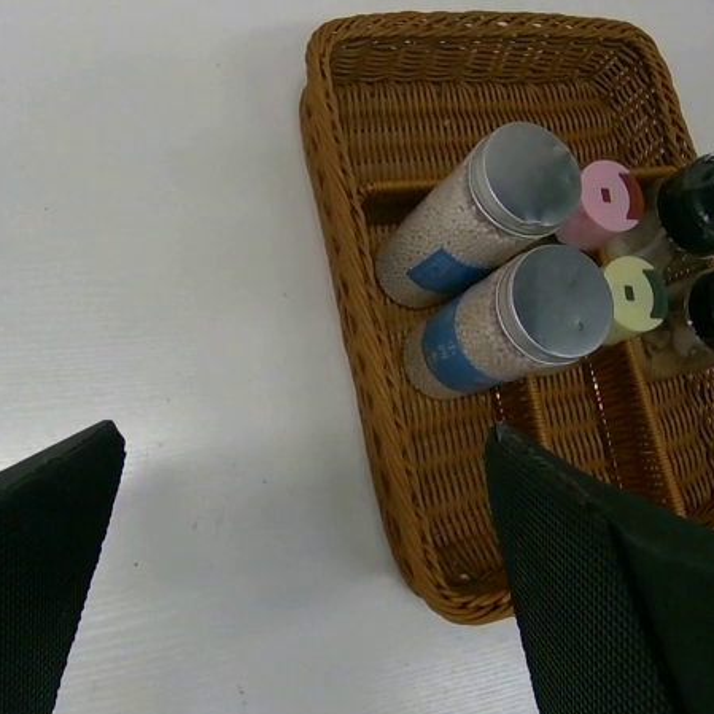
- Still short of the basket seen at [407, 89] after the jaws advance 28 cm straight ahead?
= yep
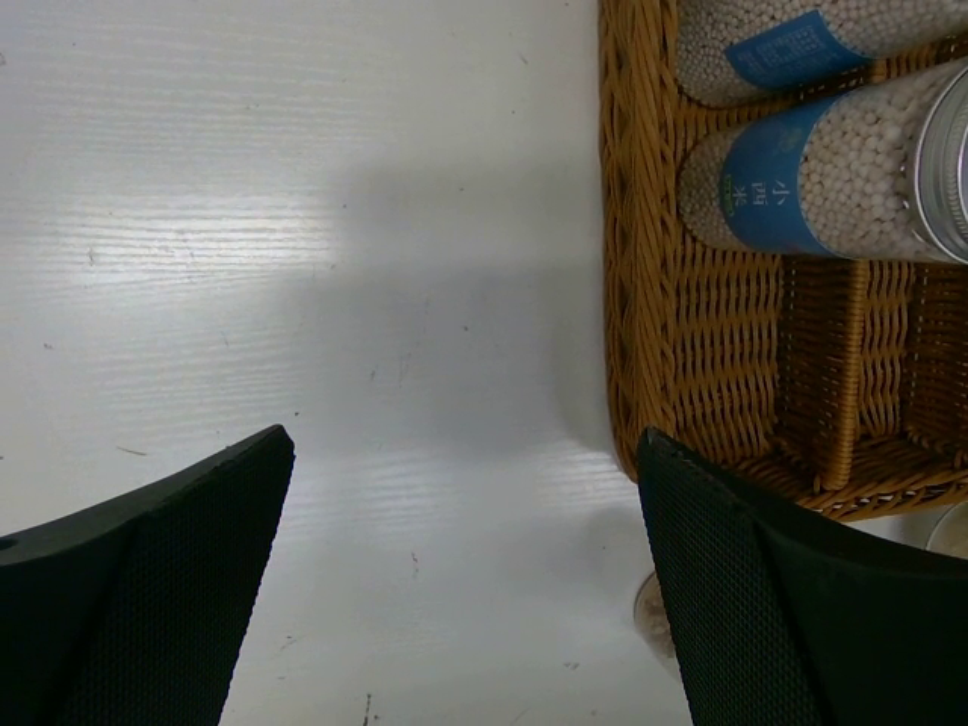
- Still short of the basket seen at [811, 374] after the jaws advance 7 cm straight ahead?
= yep
